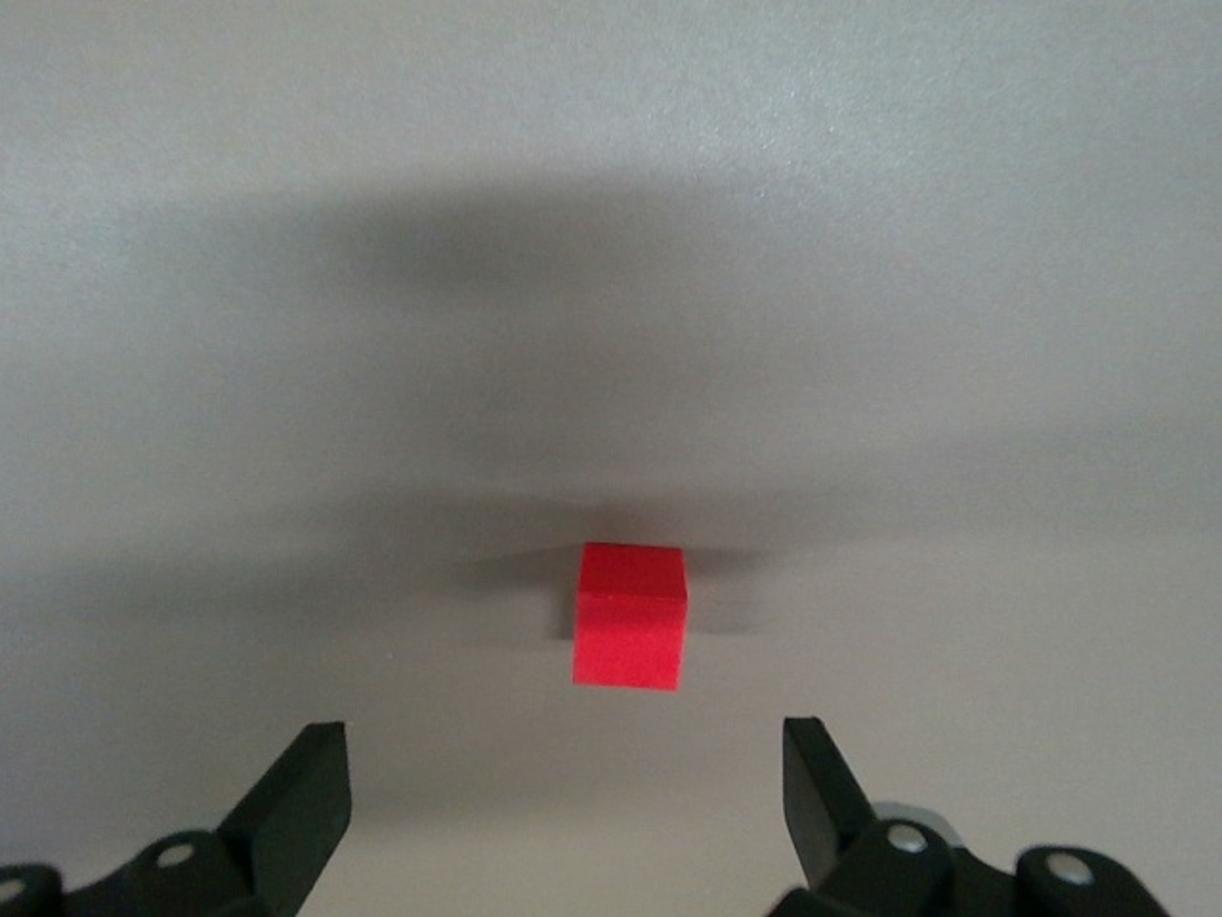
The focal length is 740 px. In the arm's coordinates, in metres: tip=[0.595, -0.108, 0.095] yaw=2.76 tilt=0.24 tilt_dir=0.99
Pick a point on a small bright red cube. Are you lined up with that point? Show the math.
Small bright red cube: pixel (634, 583)
Going straight down, the gripper lands at: (595, 531)
Gap right in the image ≈ 0.015 m
Gap up in the image ≈ -0.007 m
Image right, in the arm's axes = (cos(yaw), sin(yaw)) = (cos(2.76), sin(2.76)) = (-0.928, 0.372)
Image up, in the arm's axes = (-sin(yaw), cos(yaw)) = (-0.372, -0.928)
Move = gap right × image right + gap up × image up = 0.015 × (-0.928, 0.372) + (-0.007) × (-0.372, -0.928) = (-0.011, 0.012) m
Target = tip + move = (0.595, -0.108) + (-0.011, 0.012) = (0.584, -0.096) m
Length of the move = √((-0.011)² + 0.012²) = 0.016 m
Lined up (within 0.02 m)? 0.016 < 0.02, so yes
